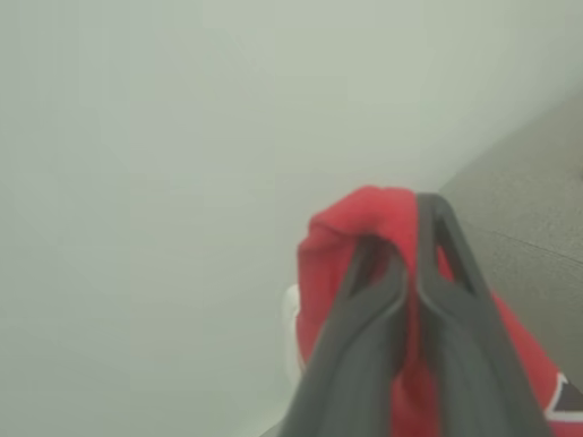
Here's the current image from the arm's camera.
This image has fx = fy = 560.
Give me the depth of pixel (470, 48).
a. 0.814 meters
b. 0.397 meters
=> a
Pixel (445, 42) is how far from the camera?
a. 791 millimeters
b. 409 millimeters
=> a
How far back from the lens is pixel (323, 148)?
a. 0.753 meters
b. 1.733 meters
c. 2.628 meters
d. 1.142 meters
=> a
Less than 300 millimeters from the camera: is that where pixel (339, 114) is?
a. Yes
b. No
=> b
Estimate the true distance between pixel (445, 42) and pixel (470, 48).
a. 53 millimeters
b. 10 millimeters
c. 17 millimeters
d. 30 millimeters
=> a
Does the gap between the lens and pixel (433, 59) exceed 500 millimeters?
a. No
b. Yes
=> b
